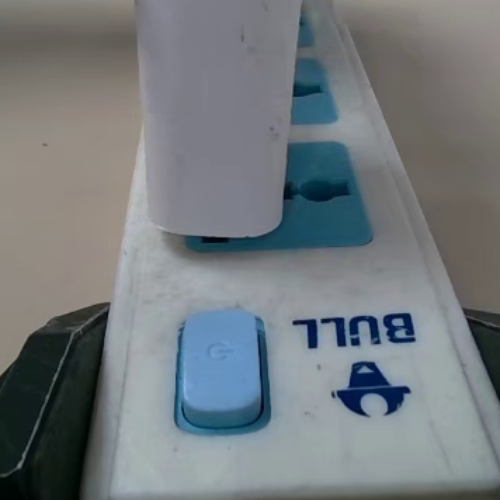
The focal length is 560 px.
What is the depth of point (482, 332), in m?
0.080
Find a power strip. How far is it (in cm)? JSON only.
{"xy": [385, 438], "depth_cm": 6.8}
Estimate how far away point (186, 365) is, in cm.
7.4
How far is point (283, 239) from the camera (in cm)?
9.1
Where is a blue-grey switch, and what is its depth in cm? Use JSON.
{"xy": [219, 365], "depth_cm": 7.4}
